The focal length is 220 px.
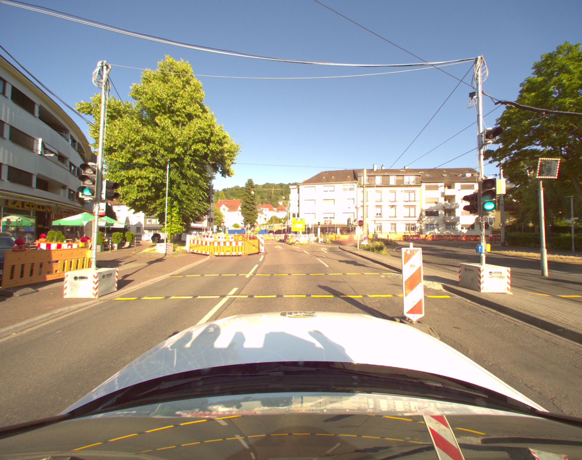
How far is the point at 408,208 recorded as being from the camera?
45881 millimetres

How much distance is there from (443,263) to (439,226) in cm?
4029

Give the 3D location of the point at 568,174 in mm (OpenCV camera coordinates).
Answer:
(14918, -2924, 11897)

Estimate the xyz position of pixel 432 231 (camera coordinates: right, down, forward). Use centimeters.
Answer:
(2854, 49, 4523)

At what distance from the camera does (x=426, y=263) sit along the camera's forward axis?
11294 mm

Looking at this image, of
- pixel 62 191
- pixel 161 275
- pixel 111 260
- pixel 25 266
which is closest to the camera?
pixel 25 266

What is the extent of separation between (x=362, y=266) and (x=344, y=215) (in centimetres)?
3857

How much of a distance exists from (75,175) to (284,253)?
2461 cm

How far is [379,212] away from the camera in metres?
46.2

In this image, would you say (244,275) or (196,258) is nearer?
(244,275)

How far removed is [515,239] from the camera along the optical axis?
23164 millimetres

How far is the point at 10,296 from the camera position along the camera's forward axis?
5.30m

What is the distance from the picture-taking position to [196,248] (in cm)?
1866

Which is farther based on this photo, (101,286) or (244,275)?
(244,275)

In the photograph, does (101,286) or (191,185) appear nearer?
(101,286)

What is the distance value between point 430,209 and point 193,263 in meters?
48.1

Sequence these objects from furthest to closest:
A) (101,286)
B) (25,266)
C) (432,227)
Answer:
(432,227) > (25,266) > (101,286)

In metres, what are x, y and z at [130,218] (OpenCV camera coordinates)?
(-47.27, -2.96, 62.43)

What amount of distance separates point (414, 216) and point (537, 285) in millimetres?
42675

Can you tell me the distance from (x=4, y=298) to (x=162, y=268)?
14.8ft

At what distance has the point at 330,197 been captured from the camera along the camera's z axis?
157ft

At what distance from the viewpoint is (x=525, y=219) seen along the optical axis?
23.4m

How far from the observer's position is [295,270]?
885 centimetres
